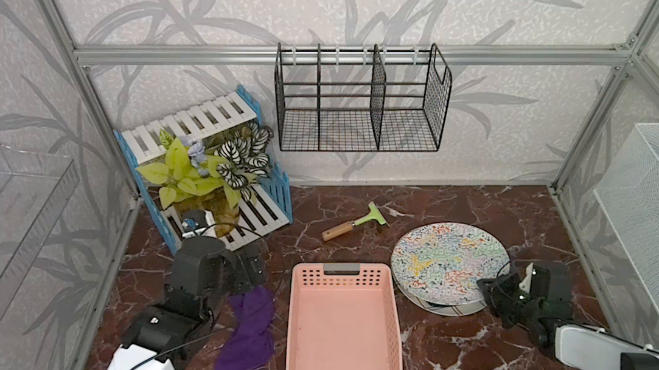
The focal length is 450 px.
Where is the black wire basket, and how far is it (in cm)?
(327, 99), 106.2 cm
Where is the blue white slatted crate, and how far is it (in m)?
(137, 143), 0.926 m
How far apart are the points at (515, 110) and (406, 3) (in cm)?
39.9
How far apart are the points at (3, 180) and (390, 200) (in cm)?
84.9
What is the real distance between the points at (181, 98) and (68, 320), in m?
0.564
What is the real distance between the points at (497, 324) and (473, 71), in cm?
57.2
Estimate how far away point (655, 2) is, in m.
0.878
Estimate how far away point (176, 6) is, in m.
0.903
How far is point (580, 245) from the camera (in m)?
1.160
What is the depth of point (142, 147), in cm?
91.9
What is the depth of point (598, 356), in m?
0.578
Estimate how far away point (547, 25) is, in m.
0.939
